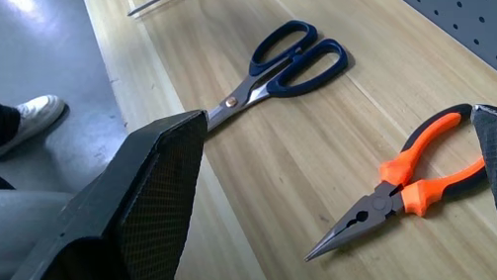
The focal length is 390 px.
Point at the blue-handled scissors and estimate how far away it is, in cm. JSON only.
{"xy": [267, 81], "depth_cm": 35.0}
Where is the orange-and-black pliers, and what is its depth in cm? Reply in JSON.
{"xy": [394, 196], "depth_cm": 25.3}
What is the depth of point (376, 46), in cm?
35.2
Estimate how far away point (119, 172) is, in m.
0.068
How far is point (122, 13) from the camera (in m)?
0.461
